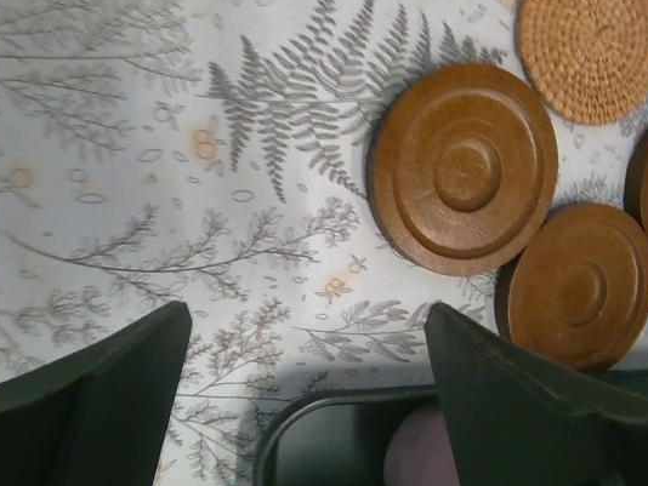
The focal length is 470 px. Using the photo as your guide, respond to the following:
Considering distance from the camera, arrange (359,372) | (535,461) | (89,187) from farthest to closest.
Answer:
1. (359,372)
2. (89,187)
3. (535,461)

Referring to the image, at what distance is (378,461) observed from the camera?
0.262 metres

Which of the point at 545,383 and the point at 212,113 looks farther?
the point at 212,113

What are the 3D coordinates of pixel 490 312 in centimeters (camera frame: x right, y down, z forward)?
(9.7, 4.0, 27.5)

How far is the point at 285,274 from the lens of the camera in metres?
0.236

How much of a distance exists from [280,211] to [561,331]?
0.603 feet

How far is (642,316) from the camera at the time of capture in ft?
0.967

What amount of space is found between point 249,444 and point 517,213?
0.189m

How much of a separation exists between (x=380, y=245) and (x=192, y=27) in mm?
136

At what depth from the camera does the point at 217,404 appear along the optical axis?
23.5cm

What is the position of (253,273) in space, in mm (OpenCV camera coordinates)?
(-35, 15, 231)

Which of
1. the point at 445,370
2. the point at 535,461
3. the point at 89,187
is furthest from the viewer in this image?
the point at 89,187

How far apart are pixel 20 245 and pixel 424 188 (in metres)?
0.188

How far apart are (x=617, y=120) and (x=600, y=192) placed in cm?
4.2

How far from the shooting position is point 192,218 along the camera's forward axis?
0.219 m

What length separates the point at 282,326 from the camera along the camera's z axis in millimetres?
239

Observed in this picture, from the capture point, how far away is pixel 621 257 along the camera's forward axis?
0.936 ft

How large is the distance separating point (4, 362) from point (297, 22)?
0.666 ft

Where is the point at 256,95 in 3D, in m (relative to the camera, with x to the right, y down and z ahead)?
(-0.031, -0.069, 0.219)

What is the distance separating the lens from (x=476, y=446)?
3.88 inches

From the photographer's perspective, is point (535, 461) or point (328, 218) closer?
point (535, 461)

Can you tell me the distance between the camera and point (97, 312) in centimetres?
21.2
